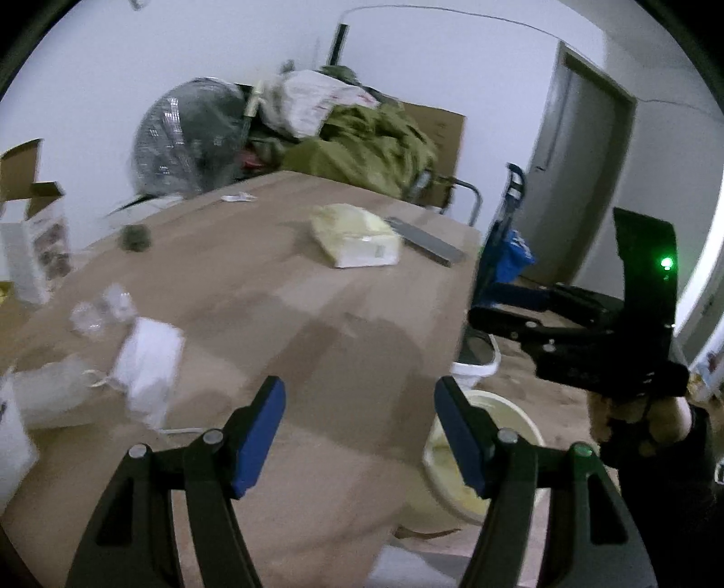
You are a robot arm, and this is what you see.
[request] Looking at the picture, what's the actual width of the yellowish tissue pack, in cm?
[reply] 11.7 centimeters
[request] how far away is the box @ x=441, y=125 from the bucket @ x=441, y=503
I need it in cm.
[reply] 198.3 centimeters
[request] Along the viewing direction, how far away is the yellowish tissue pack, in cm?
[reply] 34.5 centimeters
